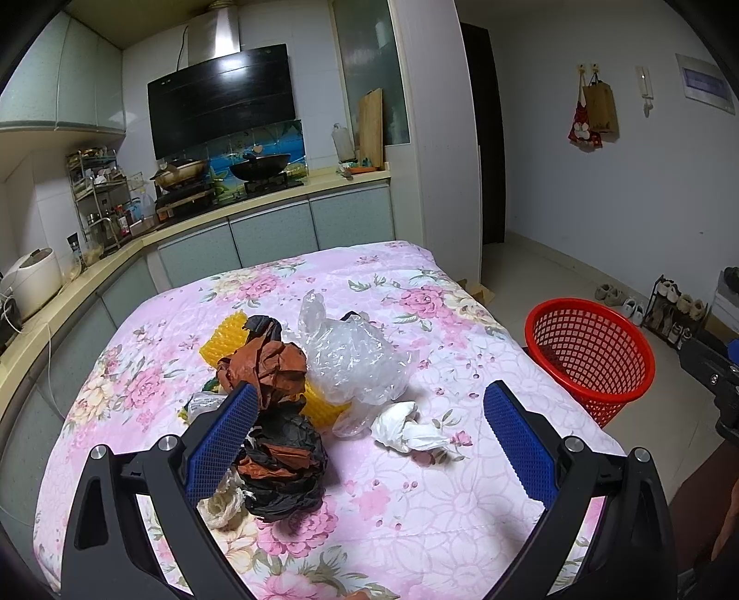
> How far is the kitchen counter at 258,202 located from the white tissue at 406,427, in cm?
113.6 cm
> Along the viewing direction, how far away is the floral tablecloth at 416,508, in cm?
15.7 cm
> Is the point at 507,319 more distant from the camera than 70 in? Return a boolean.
False
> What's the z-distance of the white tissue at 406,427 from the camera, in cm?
19.7 cm
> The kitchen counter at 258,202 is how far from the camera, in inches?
42.4 in
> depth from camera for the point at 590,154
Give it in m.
1.255 m
